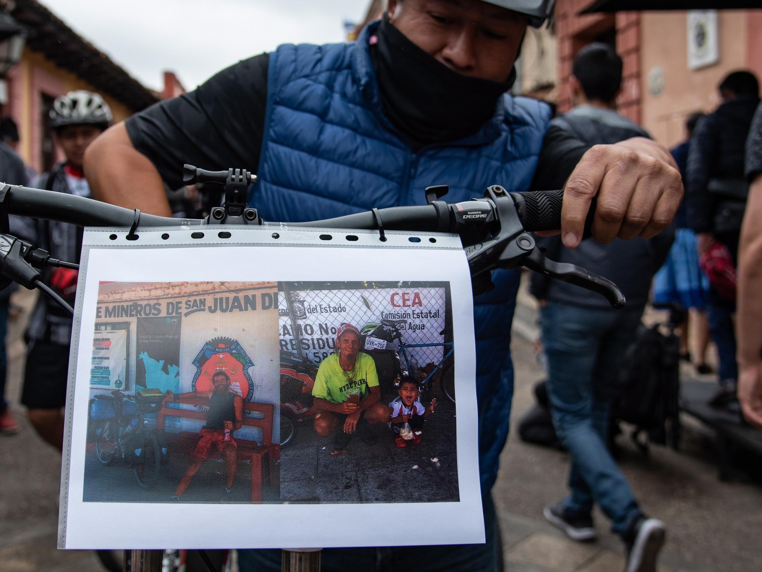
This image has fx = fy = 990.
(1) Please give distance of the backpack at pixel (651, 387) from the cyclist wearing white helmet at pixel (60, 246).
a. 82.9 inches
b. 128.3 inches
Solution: a.
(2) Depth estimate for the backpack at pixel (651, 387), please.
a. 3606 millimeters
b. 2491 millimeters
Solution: a.
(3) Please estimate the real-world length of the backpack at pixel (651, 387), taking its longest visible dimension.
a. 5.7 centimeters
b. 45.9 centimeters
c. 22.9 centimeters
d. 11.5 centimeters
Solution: b.
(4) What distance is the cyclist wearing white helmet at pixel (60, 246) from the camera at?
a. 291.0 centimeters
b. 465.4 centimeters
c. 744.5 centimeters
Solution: a.
